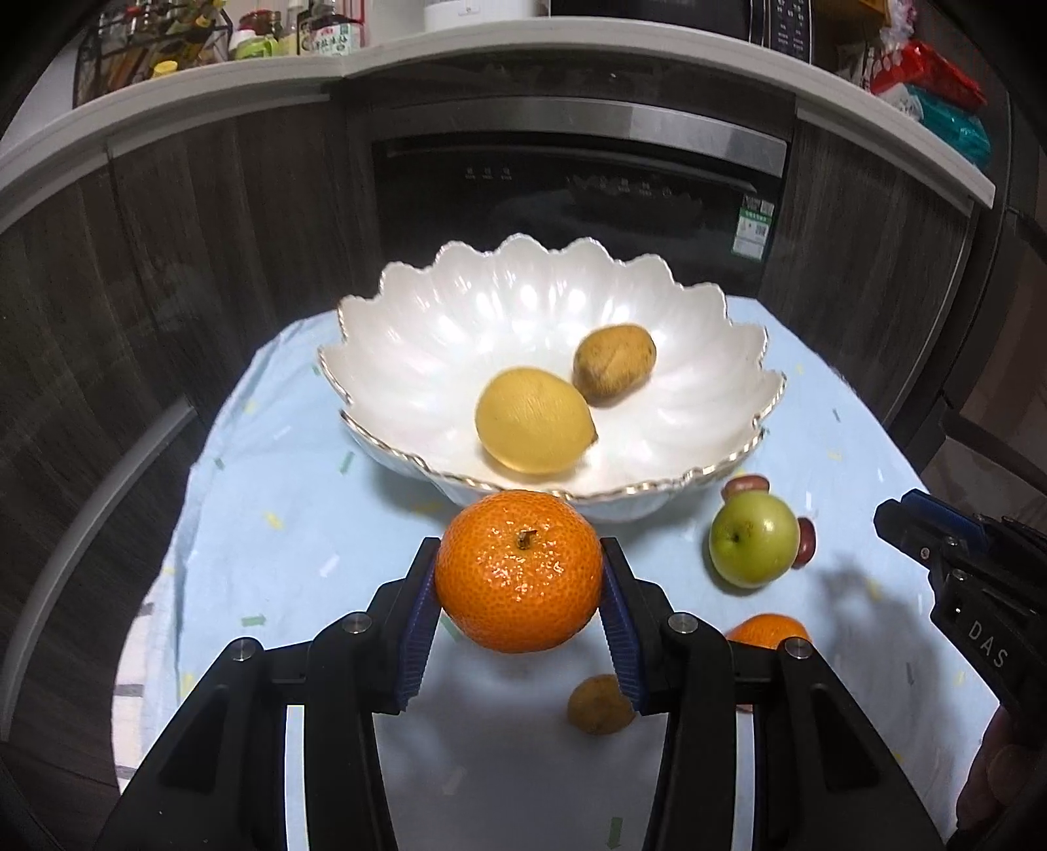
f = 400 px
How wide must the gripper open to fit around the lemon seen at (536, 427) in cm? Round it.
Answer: 6
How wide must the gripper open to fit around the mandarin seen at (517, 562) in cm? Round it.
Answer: 4
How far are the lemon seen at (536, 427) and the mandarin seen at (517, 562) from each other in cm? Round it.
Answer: 11
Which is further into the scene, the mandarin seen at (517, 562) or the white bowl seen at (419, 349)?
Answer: white bowl
